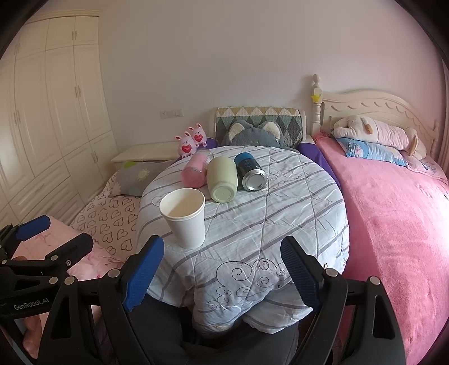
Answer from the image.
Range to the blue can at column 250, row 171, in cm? ~40.5 cm
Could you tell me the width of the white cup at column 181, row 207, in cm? ~6.0 cm
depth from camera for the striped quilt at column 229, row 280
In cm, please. ~26.3 cm
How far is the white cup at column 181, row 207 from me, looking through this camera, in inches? ~11.2 in
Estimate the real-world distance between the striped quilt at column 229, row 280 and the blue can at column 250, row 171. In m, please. ~0.247 m
